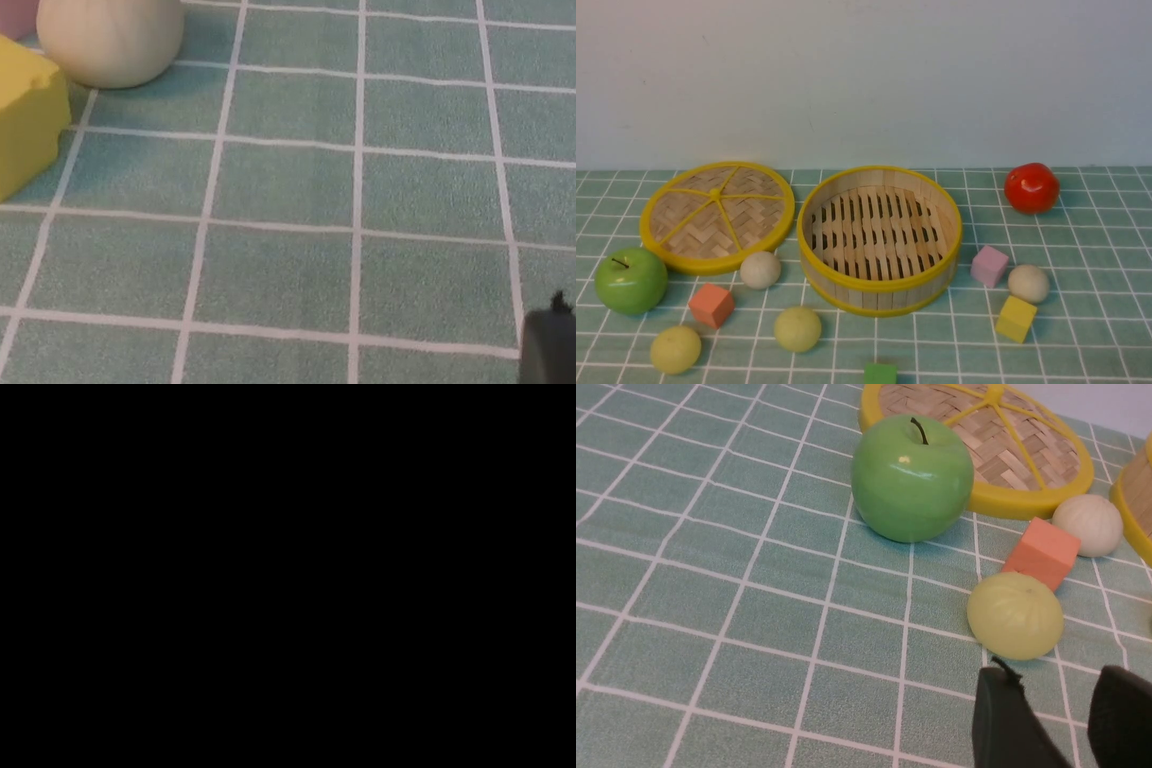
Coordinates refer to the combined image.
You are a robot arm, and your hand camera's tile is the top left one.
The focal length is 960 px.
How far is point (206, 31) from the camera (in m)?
0.381
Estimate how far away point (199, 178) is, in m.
0.322
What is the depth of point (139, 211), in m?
0.310
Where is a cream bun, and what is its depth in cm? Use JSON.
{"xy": [110, 21], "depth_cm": 33.2}
